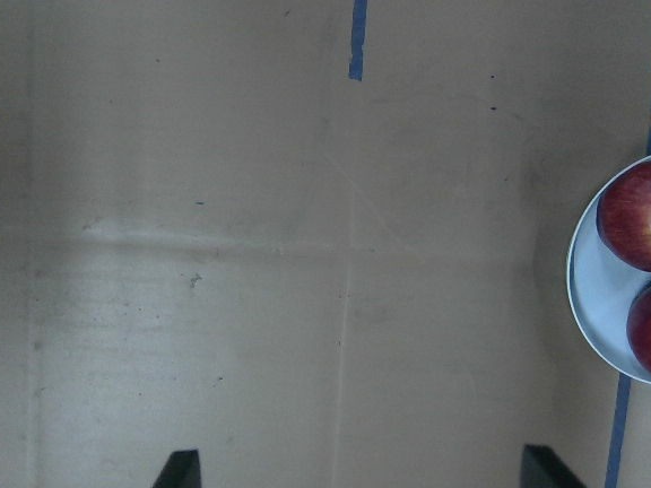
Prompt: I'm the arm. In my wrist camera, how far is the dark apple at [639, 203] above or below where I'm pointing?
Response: Up by 3.3 inches

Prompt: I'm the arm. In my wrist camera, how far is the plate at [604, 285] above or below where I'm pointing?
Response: Up by 0.9 inches

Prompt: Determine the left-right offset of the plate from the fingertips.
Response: Right by 8.1 inches

